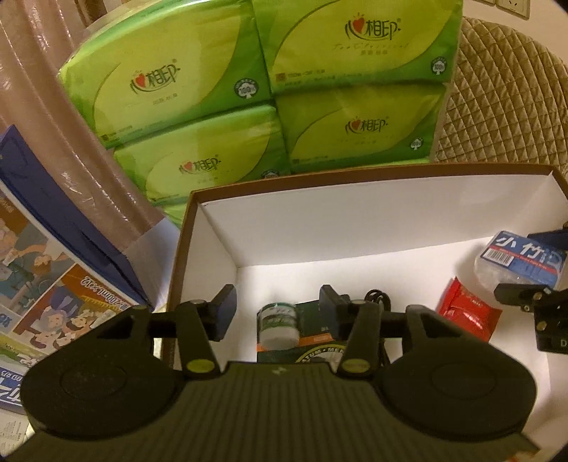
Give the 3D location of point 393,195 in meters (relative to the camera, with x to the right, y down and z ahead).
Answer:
(0.090, -0.024, 0.193)

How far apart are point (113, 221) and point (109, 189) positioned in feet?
0.511

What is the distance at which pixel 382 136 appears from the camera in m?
0.194

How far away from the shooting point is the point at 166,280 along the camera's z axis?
0.289m

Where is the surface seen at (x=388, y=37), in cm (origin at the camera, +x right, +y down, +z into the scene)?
(6.6, -11.4, 12.0)

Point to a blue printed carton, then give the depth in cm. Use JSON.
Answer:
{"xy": [53, 267], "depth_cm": 15.1}

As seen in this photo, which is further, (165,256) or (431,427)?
(165,256)

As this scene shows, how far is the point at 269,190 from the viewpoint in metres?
0.191

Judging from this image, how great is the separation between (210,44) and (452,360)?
0.175 meters

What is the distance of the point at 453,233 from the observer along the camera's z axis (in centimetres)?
23.7

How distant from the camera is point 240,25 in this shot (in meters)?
0.112

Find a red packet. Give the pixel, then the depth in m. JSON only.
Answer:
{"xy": [468, 315], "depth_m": 0.185}

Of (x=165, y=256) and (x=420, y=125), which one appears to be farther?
(x=165, y=256)

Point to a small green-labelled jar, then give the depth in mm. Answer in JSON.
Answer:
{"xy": [279, 325], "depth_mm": 204}

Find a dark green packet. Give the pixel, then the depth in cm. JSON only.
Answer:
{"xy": [312, 347], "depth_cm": 20.9}

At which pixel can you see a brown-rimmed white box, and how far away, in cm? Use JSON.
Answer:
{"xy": [354, 213], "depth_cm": 21.1}

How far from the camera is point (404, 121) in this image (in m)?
0.182

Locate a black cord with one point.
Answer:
(377, 297)

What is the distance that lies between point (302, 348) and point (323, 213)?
0.382 feet

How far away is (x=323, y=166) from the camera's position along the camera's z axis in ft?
0.706

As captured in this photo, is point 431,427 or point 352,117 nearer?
point 431,427

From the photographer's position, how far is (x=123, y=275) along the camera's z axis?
0.248 meters

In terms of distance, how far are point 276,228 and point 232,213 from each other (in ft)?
0.133
